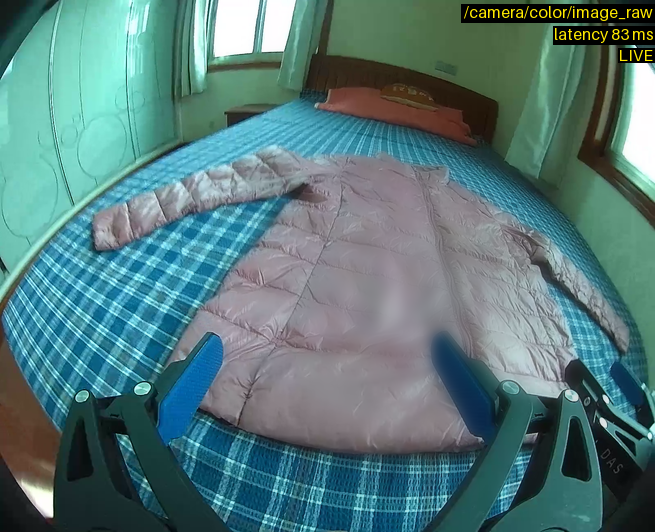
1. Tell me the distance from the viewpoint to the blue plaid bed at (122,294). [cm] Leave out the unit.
24.9
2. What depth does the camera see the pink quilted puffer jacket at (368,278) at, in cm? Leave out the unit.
31.4
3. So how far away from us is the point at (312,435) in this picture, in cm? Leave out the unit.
16.4
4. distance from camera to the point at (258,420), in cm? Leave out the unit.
16.8
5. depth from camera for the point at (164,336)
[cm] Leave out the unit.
22.5
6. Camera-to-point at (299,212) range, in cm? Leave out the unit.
39.1
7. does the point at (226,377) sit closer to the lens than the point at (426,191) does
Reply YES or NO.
YES
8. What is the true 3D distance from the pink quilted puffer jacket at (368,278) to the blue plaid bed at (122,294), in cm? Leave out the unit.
33.3
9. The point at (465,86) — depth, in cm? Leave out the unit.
123.7
